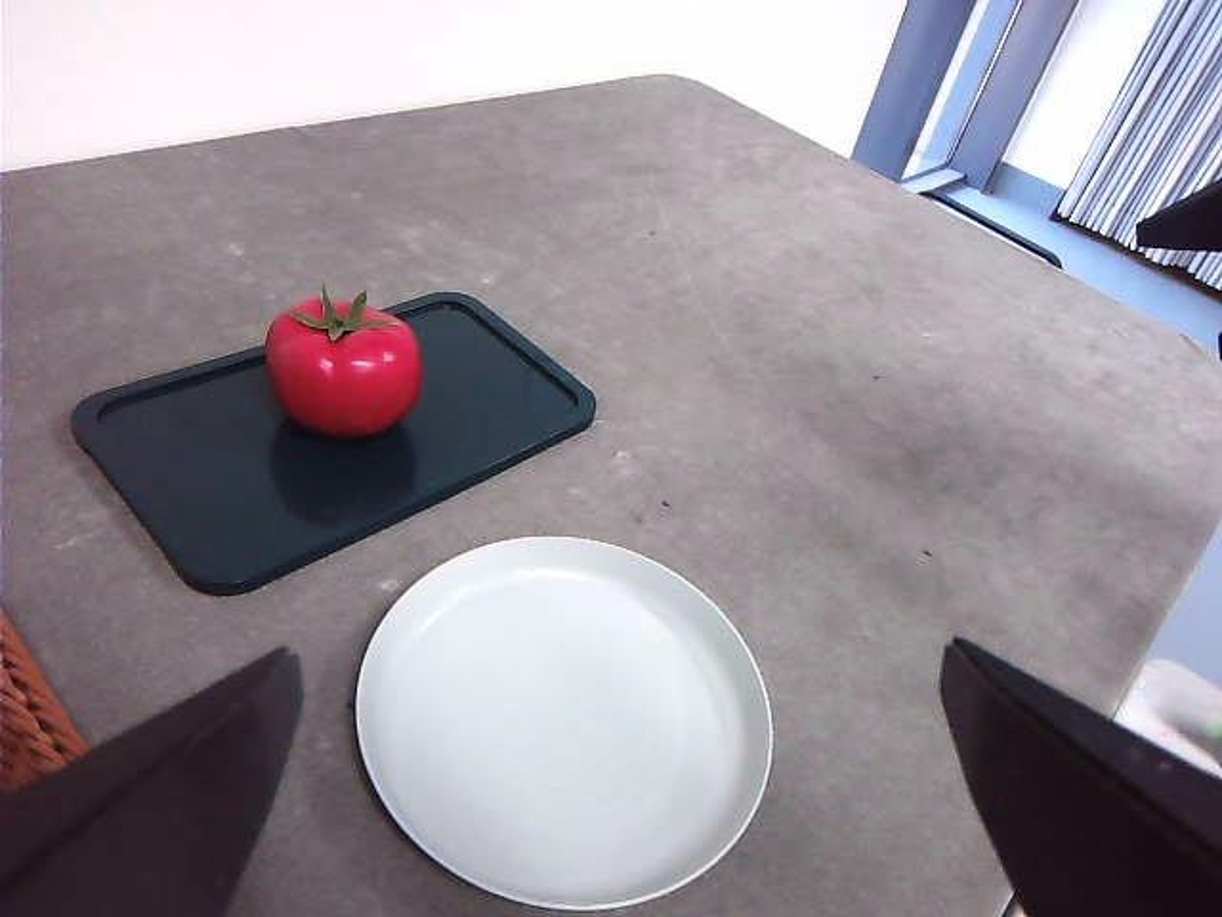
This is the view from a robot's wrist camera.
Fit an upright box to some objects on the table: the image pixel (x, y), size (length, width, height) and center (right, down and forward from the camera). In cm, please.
- white plate: [550, 721], [18.2, 17.3, 1.6], [-1.8, 11.2, 40.2] cm

